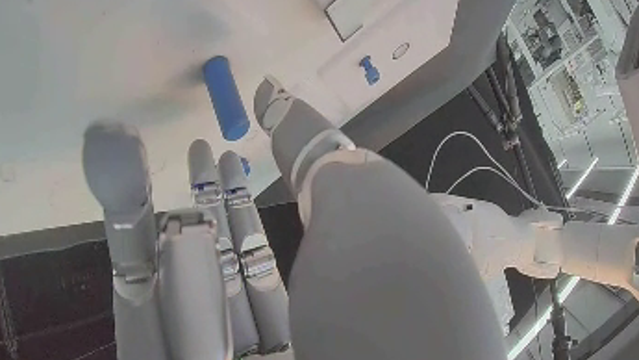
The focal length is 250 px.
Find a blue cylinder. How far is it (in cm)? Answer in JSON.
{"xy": [219, 80], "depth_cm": 12.7}
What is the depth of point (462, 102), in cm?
66.6
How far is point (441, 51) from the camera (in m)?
0.300
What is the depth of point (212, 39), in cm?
12.2
